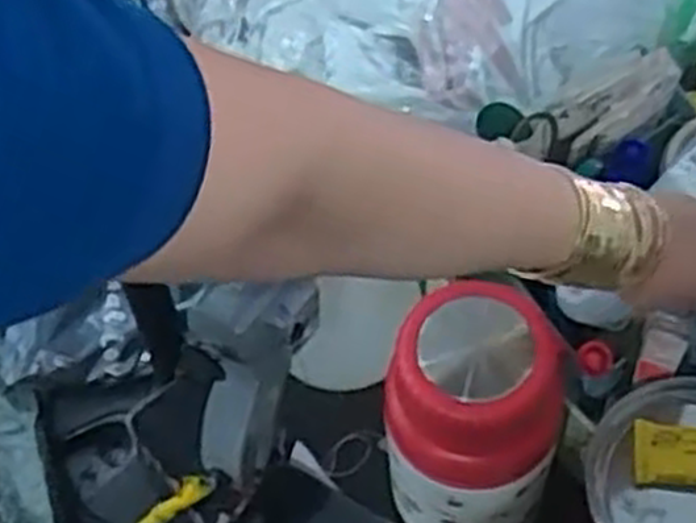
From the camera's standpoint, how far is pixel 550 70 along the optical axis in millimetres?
1085

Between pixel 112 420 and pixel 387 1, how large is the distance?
560 mm

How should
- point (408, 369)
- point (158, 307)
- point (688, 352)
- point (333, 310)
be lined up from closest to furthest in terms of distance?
point (408, 369) → point (688, 352) → point (333, 310) → point (158, 307)

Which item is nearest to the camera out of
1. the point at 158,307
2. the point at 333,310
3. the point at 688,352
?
the point at 688,352

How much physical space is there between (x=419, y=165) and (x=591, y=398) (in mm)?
376

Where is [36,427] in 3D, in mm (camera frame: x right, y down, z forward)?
(-345, 183, 1198)

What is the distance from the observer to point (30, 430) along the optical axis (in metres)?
1.198

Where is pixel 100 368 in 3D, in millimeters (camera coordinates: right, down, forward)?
(-268, 115, 1165)

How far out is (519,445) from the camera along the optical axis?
538mm

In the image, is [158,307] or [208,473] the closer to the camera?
[208,473]

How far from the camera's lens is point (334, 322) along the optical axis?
692 mm

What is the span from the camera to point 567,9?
1073mm

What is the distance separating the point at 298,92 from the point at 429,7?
31.98 inches

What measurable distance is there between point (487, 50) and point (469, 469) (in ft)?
2.089

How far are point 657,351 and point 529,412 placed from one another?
13.6 cm

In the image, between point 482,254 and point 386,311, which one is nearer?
point 482,254

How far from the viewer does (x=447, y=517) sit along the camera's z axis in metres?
0.603

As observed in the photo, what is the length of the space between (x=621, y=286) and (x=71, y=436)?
2.762 ft

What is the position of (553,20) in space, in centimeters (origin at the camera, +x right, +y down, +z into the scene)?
(21.3, -25.0, 106.6)

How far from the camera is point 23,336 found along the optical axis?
1.190m

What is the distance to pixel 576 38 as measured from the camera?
106.5cm

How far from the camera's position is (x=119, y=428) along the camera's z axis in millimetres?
1189

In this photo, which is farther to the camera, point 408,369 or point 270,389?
point 270,389
